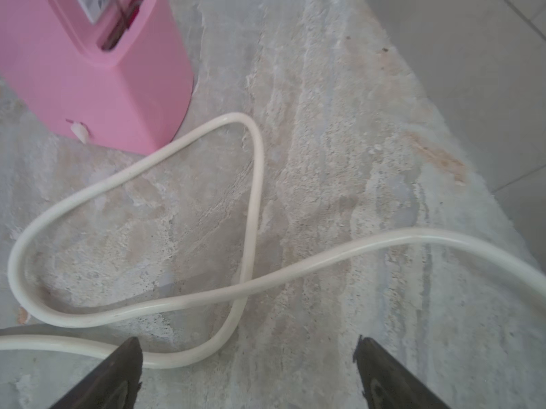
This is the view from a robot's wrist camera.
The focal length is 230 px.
**Looking at this photo, what's the depth of the point at (332, 167)?**
about 19.4 cm

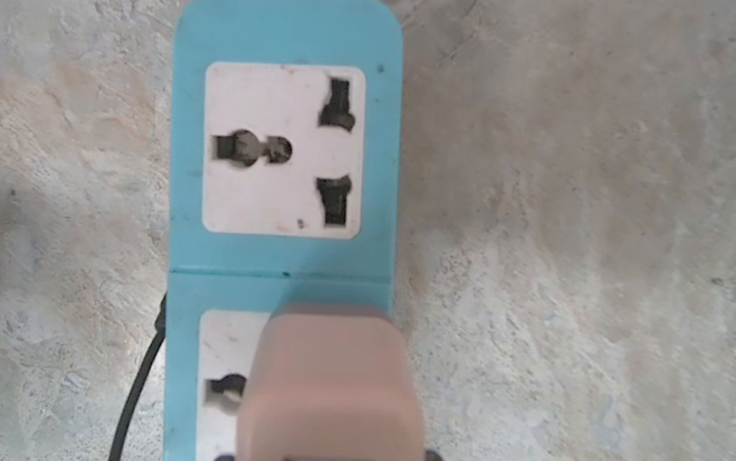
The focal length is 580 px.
**Looking at this photo, what's the depth of the point at (377, 407)?**
about 8.4 cm

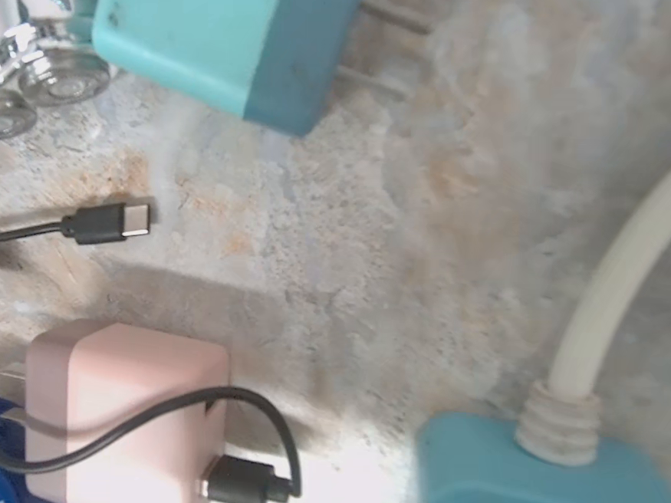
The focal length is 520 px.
**Looking at this photo, what's the depth of the point at (365, 91)?**
about 12.2 cm

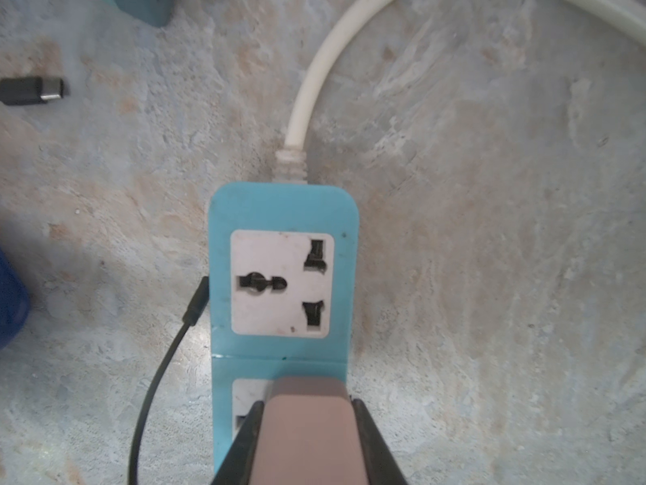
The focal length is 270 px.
**Looking at this photo, what's the depth of the point at (386, 226)?**
about 12.3 cm

